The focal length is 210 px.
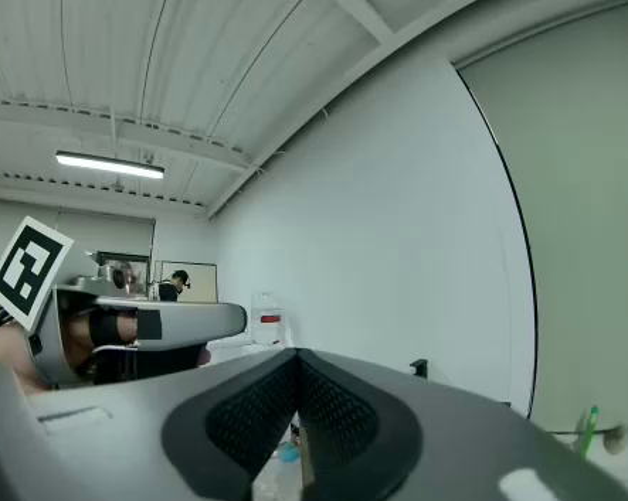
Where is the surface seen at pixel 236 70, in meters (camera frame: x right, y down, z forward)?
(-0.586, -1.376, 1.275)

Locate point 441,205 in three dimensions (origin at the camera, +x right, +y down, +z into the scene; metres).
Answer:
(0.624, -0.216, 0.949)

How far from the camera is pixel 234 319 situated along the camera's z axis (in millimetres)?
132

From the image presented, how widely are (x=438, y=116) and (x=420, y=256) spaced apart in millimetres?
770

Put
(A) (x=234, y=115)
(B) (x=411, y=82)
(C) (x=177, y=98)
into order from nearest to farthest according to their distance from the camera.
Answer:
(B) (x=411, y=82) < (C) (x=177, y=98) < (A) (x=234, y=115)

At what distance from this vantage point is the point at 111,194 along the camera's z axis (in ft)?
8.748

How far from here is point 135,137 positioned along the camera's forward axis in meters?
1.531

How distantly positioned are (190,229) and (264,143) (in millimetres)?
2344

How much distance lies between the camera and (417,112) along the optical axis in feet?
3.432

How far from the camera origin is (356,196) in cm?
136.1

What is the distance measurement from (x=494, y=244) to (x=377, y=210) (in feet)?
2.118

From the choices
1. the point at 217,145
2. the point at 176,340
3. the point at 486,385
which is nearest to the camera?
the point at 176,340

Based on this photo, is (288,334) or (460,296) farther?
(288,334)

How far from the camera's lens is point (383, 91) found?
4.011ft

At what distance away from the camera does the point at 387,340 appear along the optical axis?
3.628 feet

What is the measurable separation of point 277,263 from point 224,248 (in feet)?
5.395

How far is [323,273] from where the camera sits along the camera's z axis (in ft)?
5.019

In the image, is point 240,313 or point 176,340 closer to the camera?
point 176,340

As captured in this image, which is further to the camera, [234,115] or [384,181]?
[234,115]

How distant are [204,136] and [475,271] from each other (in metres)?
2.545

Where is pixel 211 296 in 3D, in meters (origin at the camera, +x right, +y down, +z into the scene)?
(-1.705, 0.779, 3.336)

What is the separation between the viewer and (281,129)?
1807mm

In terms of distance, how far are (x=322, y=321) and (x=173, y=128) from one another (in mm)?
2305
